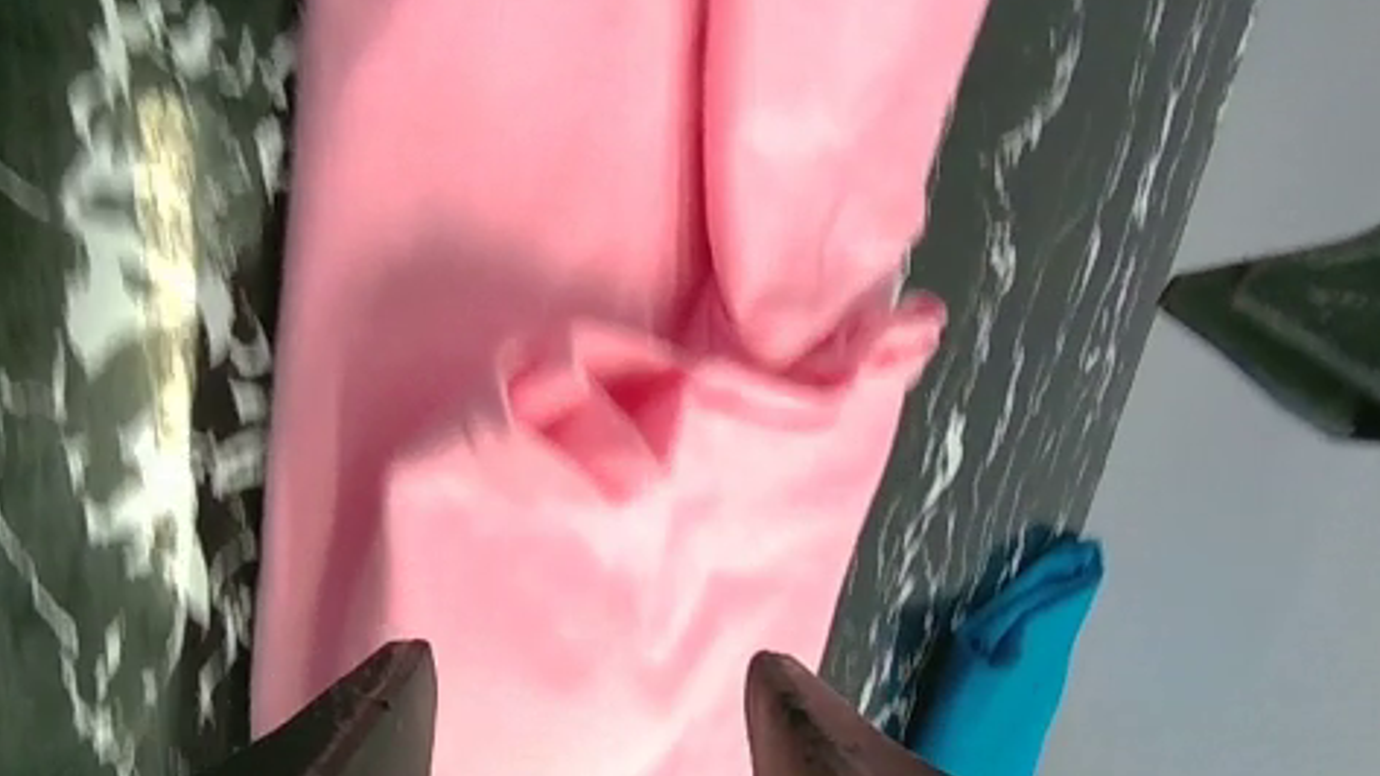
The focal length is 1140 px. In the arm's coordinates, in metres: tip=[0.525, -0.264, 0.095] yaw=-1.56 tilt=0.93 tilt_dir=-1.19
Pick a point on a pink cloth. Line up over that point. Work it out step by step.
Pink cloth: at (631, 62)
Going straight down, the gripper lands at: (218, 470)
Offset right in the image ≈ 0.096 m
Offset up in the image ≈ 0.053 m
Image right, in the arm's axes = (cos(yaw), sin(yaw)) = (cos(-1.56), sin(-1.56)) = (0.011, -1.000)
Image up, in the arm's axes = (-sin(yaw), cos(yaw)) = (1.000, 0.011)
Move = offset right × image right + offset up × image up = 0.096 × (0.011, -1.000) + 0.053 × (1.000, 0.011) = (0.054, -0.095) m
Goal = tip + move = (0.525, -0.264) + (0.054, -0.095) = (0.579, -0.359) m
Length of the move = √(0.054² + (-0.095)²) = 0.109 m
Lined up before moving (within 0.02 m)? 0.109 ≥ 0.02, so no
